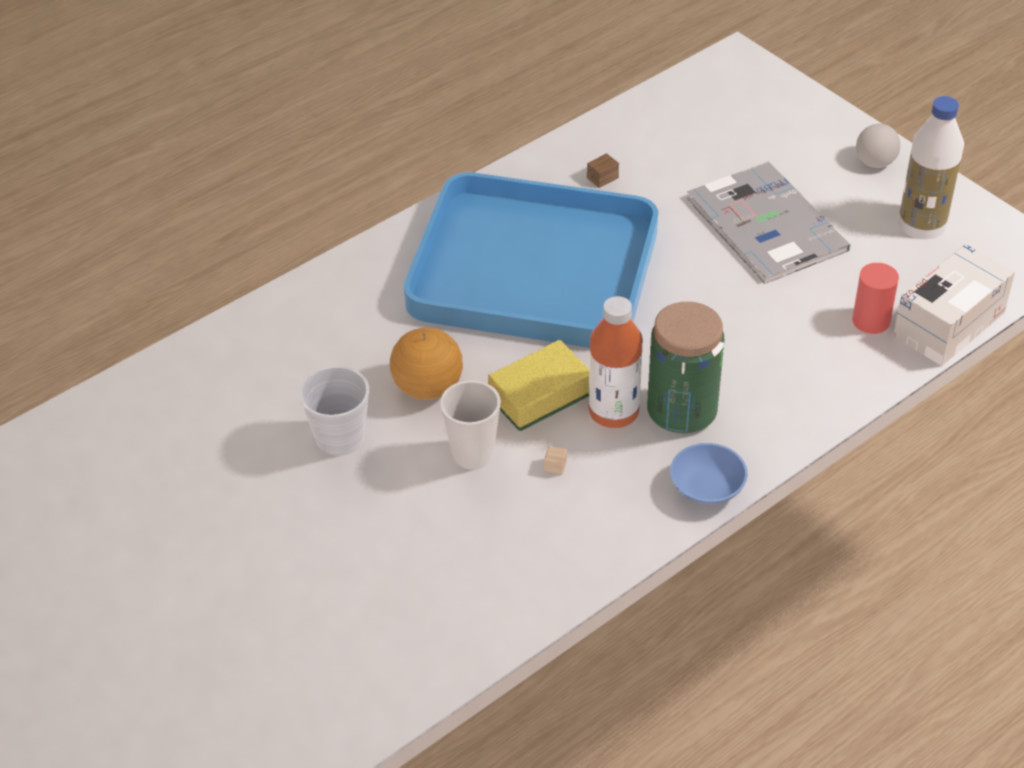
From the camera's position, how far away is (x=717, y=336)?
193.2 centimetres

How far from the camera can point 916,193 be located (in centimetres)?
219.5

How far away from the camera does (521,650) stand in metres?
1.823

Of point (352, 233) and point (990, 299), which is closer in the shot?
point (990, 299)

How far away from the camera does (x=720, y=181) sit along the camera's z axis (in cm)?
230.4

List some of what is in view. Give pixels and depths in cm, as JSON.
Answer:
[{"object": "block", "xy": [555, 460], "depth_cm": 197.0}, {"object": "cylinder", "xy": [875, 297], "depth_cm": 208.4}]

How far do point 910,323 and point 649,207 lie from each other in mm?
365

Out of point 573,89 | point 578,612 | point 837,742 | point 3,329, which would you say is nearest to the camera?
point 578,612

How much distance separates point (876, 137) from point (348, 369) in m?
0.775

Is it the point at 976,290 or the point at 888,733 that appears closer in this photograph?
the point at 976,290

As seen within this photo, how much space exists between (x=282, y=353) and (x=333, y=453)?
176 millimetres

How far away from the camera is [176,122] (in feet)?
11.141

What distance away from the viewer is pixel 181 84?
347.7 centimetres

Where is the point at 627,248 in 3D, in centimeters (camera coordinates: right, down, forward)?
(14.4, -16.8, 223.2)

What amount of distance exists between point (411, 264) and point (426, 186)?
1.100m

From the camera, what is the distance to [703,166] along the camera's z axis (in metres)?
2.343

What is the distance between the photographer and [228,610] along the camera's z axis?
1.863 meters

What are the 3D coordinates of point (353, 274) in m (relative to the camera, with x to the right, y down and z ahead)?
(-0.195, -0.135, 2.212)
